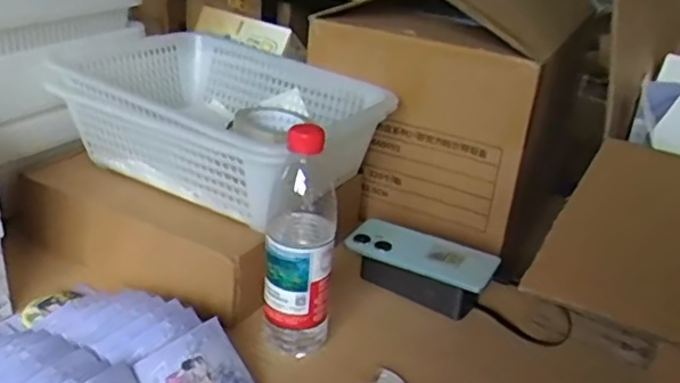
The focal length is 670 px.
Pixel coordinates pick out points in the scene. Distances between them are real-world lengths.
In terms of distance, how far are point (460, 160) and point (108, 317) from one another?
0.430 meters

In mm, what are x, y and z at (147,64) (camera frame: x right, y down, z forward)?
(-255, -168, 881)

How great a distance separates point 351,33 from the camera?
30.71 inches

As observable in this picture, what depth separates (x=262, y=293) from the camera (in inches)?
24.83

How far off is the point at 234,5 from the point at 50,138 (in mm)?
1892

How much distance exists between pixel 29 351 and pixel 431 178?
486 mm

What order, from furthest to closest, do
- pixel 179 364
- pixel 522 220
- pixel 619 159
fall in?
1. pixel 522 220
2. pixel 619 159
3. pixel 179 364

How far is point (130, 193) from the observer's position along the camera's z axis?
73.5cm

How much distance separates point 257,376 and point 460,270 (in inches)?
9.10

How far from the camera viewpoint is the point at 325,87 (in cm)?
82.3

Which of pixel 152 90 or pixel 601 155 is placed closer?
pixel 601 155

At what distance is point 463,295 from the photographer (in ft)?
2.233

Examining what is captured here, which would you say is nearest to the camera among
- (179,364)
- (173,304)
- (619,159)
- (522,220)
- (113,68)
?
(179,364)

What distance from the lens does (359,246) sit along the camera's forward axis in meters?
0.726

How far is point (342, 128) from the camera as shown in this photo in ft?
2.418

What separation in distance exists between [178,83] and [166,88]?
17 millimetres

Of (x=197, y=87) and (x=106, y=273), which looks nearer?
(x=106, y=273)

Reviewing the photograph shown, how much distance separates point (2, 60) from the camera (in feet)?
2.327

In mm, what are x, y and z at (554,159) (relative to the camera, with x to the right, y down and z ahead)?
(346, -53, 1090)

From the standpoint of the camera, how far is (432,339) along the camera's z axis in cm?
67.5

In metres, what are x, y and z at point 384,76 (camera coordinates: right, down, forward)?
(0.052, -0.135, 0.791)

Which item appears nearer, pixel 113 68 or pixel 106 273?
pixel 106 273

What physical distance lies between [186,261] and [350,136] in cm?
22.5
